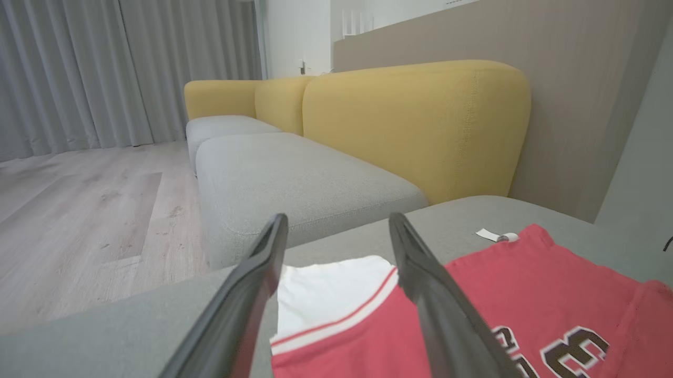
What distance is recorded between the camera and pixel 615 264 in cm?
34.1

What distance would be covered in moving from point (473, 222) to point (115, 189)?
2.022m

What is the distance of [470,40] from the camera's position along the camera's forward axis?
0.892m

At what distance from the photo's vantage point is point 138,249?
1.017 metres

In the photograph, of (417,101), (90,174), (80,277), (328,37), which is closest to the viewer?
(417,101)

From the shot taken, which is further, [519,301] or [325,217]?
[325,217]

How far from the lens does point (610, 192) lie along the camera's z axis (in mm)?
814

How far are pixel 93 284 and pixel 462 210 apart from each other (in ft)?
3.779

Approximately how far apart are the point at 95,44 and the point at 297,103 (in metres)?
2.505

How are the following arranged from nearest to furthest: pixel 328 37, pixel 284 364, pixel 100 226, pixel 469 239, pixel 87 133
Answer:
pixel 284 364, pixel 469 239, pixel 100 226, pixel 328 37, pixel 87 133

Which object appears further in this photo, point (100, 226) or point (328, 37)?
point (328, 37)

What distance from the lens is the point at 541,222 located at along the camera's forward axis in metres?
0.461

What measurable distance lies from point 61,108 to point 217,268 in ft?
11.105

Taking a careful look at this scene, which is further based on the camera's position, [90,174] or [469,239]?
[90,174]

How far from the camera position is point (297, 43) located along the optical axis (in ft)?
6.981

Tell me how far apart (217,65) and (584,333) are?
3.646 m

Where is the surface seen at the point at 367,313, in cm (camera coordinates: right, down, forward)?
(3.1, 11.2, 25.5)

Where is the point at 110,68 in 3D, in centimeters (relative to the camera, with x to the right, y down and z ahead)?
(-232.3, -136.6, 252.3)

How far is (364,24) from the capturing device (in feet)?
5.520

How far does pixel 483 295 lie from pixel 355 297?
0.142 m

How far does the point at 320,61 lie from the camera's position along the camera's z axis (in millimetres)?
1847

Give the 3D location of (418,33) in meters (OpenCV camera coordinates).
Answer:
(0.351, -0.720, 1.085)

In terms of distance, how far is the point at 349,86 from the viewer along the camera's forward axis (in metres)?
1.090
